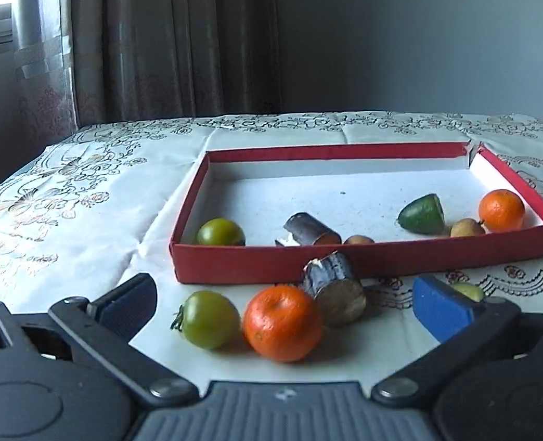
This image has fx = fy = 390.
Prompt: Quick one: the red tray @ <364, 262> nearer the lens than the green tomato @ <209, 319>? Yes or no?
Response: no

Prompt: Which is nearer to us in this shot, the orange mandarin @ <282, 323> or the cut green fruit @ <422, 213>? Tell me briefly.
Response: The orange mandarin, by the look of it.

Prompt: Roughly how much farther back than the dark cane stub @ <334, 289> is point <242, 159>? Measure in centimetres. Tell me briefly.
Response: Approximately 19.4 cm.

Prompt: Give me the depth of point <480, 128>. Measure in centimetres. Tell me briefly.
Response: The depth is 60.3 cm.

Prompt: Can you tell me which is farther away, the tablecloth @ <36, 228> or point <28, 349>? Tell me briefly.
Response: The tablecloth @ <36, 228> is further.

